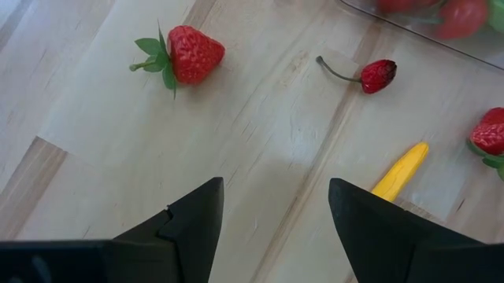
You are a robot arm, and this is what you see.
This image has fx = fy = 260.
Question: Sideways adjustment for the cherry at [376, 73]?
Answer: 0.065 metres right, roughly.

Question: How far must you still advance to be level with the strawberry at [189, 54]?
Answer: Roughly 0.050 metres.

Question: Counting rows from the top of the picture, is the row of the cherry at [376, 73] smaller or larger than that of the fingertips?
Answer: The row number is smaller for the cherry at [376, 73].

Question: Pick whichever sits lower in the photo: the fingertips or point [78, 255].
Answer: In the photo, point [78, 255] appears lower than the fingertips.

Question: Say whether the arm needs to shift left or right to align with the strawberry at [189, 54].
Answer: Left, as far as I can tell.

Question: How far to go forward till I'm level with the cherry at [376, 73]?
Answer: Something like 0.065 metres.

